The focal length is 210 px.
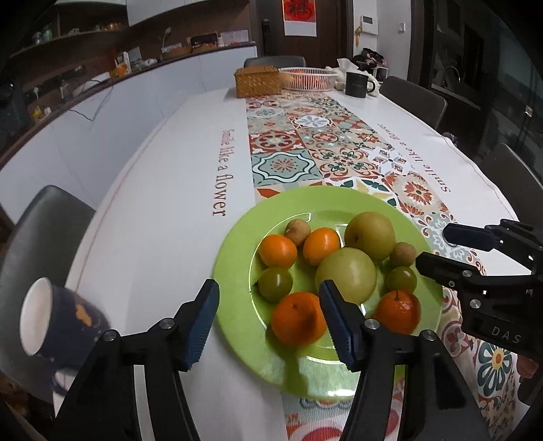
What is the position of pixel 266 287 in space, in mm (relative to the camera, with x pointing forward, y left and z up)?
(158, 2, -44)

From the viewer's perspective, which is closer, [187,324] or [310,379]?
[187,324]

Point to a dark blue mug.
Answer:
(58,315)

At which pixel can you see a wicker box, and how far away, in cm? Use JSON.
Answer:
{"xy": [258, 81], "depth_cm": 58.3}

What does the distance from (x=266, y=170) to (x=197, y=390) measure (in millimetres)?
290

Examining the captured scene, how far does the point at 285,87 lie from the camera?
684 mm

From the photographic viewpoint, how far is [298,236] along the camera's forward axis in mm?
189

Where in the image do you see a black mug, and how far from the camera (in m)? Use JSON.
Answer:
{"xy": [357, 85], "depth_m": 0.580}

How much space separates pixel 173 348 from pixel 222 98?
800mm

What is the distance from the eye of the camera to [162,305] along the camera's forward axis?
179mm

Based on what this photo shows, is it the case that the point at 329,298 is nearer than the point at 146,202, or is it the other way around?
the point at 329,298

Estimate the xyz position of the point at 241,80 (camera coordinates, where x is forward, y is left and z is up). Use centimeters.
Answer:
(57.3, 9.4, 51.0)

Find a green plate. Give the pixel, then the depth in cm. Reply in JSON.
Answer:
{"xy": [238, 271], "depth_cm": 18.0}

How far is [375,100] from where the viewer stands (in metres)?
0.606

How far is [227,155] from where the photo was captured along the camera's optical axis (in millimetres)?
346

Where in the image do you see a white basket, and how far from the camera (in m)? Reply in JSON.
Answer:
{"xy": [307, 78], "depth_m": 0.598}

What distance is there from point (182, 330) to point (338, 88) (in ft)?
3.070

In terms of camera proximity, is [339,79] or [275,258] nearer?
[275,258]

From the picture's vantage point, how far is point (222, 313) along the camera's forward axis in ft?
0.499

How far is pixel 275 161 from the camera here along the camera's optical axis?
12.70 inches

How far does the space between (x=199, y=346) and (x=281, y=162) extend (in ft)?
0.955

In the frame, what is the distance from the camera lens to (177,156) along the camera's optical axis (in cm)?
36.8
